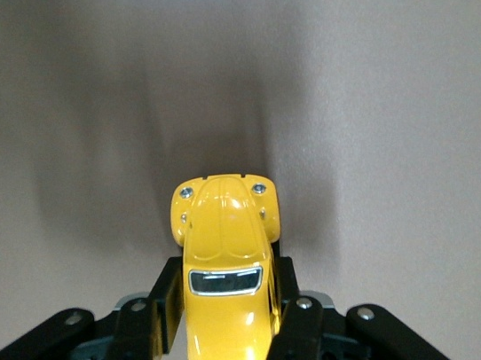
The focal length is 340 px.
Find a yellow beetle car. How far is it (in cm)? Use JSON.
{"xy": [224, 215], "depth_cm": 13.7}
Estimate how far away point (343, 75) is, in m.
0.15
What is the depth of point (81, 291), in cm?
16.8
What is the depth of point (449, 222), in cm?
16.7
